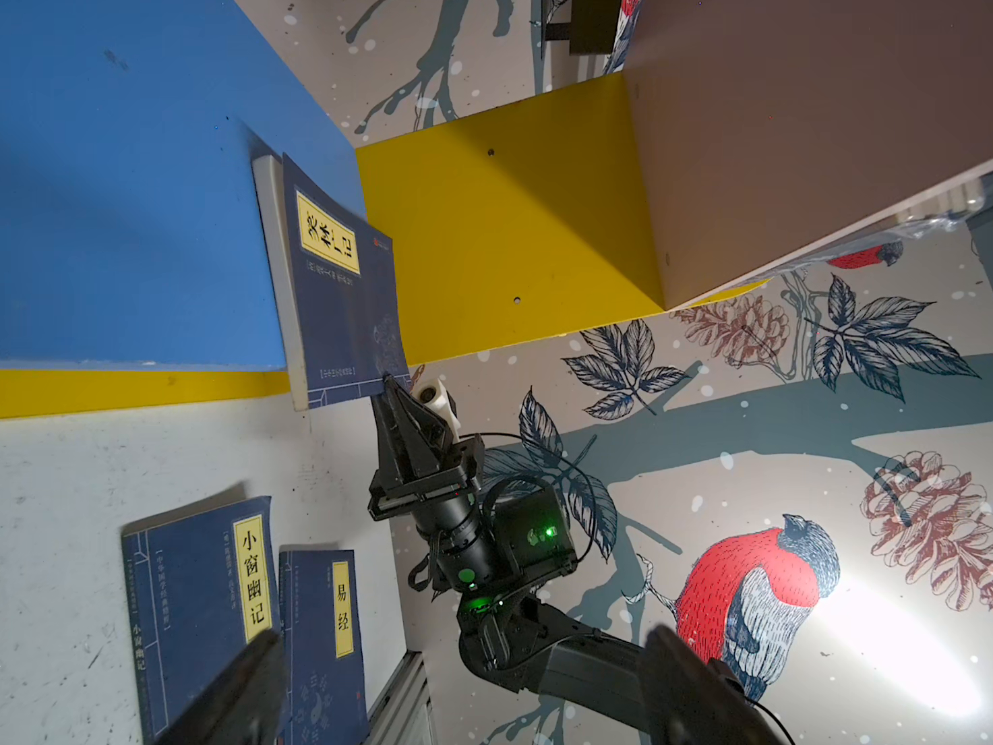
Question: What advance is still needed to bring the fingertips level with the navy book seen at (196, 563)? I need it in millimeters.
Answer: 185 millimeters

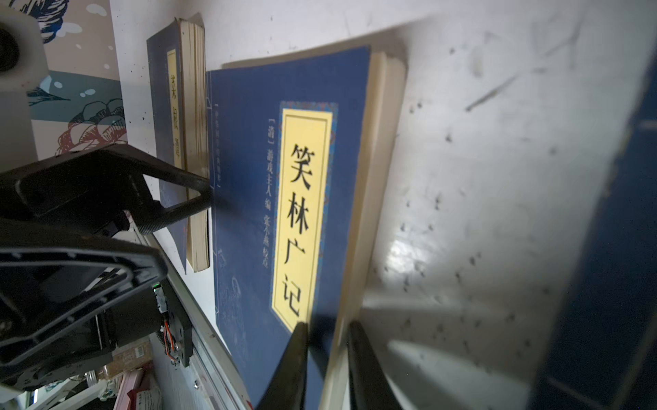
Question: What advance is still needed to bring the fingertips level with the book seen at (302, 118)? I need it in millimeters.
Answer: 28 millimeters

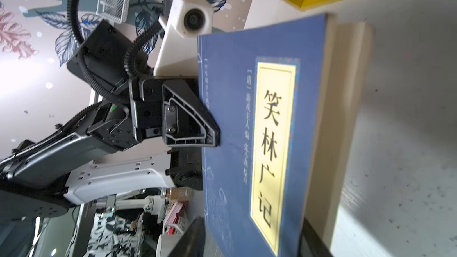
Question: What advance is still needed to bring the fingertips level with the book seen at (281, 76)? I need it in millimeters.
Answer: 19 millimeters

